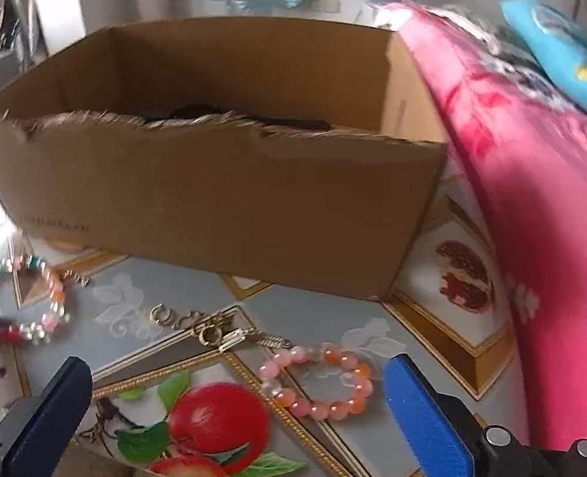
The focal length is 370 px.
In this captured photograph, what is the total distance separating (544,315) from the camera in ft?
0.74

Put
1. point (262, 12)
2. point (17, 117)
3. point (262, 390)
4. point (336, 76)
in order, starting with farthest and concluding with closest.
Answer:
point (262, 12) → point (336, 76) → point (17, 117) → point (262, 390)

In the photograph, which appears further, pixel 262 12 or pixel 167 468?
pixel 262 12

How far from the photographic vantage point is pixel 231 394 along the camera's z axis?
0.541ft

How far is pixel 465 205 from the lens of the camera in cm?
28.6

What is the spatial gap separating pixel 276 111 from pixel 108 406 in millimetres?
313

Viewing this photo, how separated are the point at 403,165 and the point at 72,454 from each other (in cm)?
22.3

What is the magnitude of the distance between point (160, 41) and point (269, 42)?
116 mm

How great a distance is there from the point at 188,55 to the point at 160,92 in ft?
0.19

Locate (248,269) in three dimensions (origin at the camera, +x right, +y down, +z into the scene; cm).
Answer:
(-2.6, 1.8, 21.2)

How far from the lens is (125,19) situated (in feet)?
5.57

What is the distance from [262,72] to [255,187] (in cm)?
22.0

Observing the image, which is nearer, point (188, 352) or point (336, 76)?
point (188, 352)

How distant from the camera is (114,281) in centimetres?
20.8

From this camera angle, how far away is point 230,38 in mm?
316

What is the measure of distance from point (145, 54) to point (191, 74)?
0.06 metres

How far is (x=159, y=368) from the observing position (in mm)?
170

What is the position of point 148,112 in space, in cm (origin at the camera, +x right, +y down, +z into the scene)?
(-15.7, -14.4, 36.9)

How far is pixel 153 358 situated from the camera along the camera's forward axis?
0.573ft

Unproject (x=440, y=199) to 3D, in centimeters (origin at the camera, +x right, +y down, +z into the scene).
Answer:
(12.2, -3.2, 28.2)

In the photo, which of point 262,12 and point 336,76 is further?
point 262,12

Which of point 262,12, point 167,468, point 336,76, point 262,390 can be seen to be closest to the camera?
point 167,468

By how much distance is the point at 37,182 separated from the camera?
190mm
